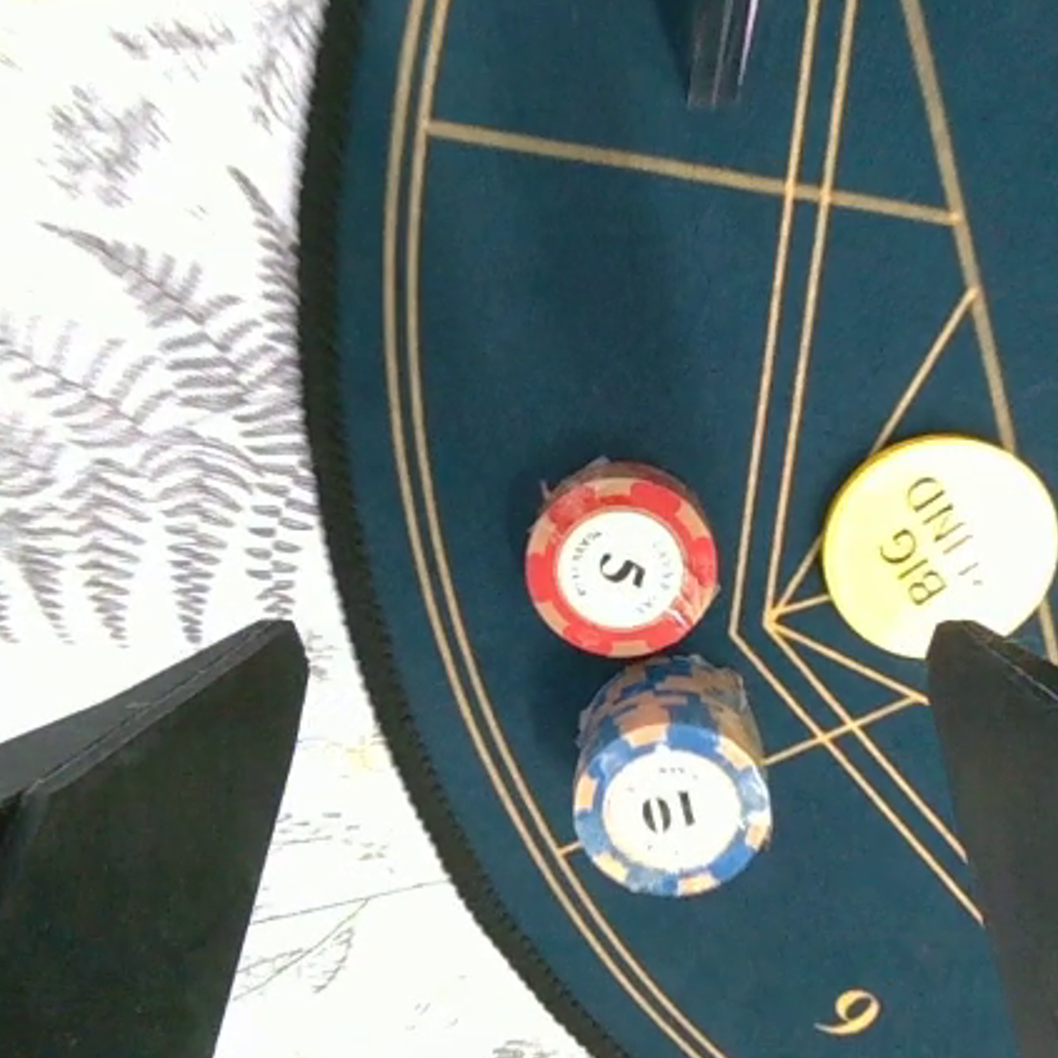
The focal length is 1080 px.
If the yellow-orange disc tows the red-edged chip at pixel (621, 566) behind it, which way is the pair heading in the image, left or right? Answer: Right.
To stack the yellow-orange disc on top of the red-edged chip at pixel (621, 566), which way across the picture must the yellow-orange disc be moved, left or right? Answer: Left.
